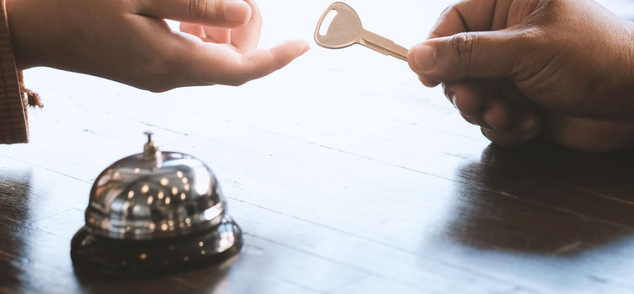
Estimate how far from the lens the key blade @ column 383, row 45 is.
about 62.4 centimeters
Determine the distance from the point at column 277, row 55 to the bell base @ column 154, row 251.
about 21.1 centimeters
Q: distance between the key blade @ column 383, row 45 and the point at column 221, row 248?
about 21.4 centimeters
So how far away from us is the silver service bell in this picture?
about 45.1 centimeters
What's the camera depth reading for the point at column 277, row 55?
about 62.9 centimeters
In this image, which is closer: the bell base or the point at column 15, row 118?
the bell base
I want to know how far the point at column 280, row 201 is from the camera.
about 52.9 centimeters
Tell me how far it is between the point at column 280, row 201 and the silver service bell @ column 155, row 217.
about 9.5 centimeters
